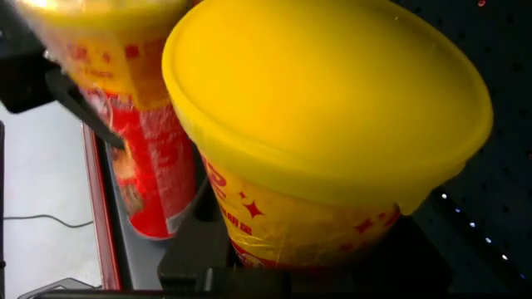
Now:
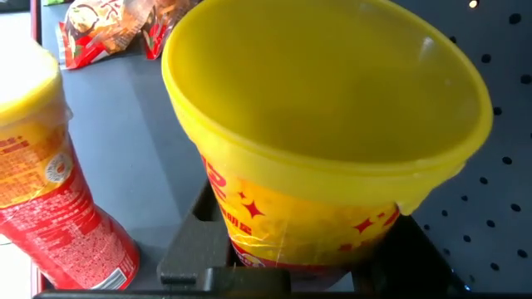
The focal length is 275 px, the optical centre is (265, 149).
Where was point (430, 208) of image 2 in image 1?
[475, 180]
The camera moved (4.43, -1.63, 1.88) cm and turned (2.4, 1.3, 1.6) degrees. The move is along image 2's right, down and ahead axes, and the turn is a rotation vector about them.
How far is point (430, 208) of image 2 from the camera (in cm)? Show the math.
In image 1: (475, 180)
Lens distortion: small
Corrected for the turn = (475, 180) rotated by (-2.4, -1.3, -1.6) degrees = (467, 185)
Parallax in x = 467 - 430 = 37 px
Pixels from centre = 467 - 265 = 202 px
Depth = (focal length · move right - pixels from centre · move ahead) / parallax = (275 · 4.43 - 202 · 1.88) / 37 = (1218.25 - 379.76) / 37 = 838.49 / 37 = 22.7 cm
